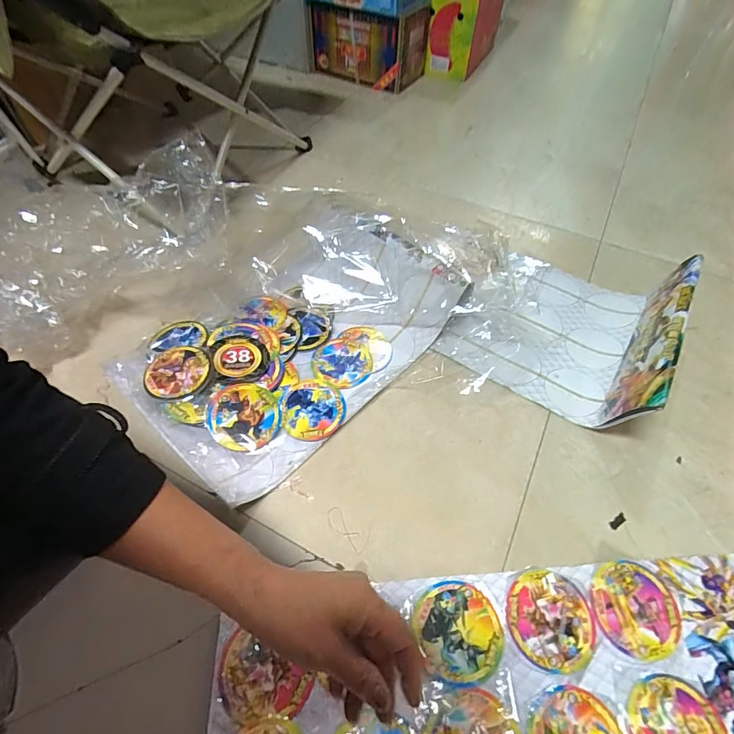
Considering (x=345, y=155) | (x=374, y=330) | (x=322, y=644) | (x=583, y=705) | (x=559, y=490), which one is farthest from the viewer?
(x=345, y=155)

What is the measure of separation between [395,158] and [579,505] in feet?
2.94

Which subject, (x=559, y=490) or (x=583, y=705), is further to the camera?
(x=559, y=490)

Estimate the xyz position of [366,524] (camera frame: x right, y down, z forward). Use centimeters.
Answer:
(0.0, 19.9, 52.7)

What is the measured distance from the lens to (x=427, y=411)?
63.3cm

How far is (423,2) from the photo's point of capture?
119.7 centimetres

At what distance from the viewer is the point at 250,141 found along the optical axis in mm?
1081

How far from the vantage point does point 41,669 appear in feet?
1.41

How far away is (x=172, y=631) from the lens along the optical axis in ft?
1.50

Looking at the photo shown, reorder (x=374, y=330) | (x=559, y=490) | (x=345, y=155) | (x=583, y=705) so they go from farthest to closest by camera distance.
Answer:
(x=345, y=155), (x=374, y=330), (x=559, y=490), (x=583, y=705)

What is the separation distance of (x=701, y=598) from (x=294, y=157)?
1163mm

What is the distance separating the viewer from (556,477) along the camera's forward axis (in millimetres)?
567

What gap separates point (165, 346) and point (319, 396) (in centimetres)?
26.5

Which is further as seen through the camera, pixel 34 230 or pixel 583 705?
pixel 34 230

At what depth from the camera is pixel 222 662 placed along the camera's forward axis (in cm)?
42.9

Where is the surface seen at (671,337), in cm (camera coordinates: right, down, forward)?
(42.2, -4.1, 57.6)

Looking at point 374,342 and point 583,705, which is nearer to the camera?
point 583,705

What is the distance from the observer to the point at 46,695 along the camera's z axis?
42.0cm

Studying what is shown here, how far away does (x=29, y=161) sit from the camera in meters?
0.91

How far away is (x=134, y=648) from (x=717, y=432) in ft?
2.70

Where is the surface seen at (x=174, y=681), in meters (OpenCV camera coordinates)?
(-0.201, 0.328, 0.433)

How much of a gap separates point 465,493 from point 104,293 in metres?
0.70

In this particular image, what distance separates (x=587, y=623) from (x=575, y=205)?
87.1 centimetres
